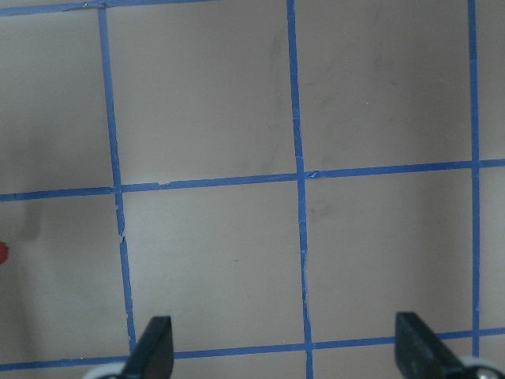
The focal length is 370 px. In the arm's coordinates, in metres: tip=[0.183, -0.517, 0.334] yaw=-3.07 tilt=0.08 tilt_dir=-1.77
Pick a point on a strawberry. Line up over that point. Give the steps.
Strawberry: pixel (4, 250)
Going straight down, the gripper lands at: (260, 227)
Offset right in the image ≈ -0.267 m
Offset up in the image ≈ -0.004 m
Image right, in the arm's axes = (cos(yaw), sin(yaw)) = (cos(-3.07), sin(-3.07)) = (-0.997, -0.072)
Image up, in the arm's axes = (-sin(yaw), cos(yaw)) = (0.072, -0.997)
Move = offset right · image right + offset up · image up = -0.267 · (-0.997, -0.072) + (-0.004) · (0.072, -0.997) = (0.266, 0.023) m
Target = tip + move = (0.183, -0.517) + (0.266, 0.023) = (0.449, -0.494) m
Length of the move = √(0.266² + 0.023²) = 0.267 m
Lined up already (within 0.02 m)? 0.267 ≥ 0.02, so no
